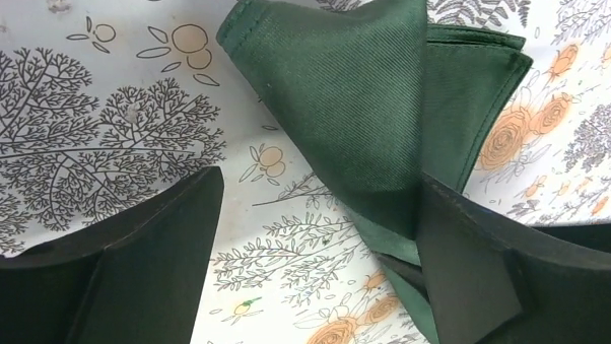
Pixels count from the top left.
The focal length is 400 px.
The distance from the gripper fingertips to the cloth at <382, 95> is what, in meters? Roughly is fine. 0.04 meters.
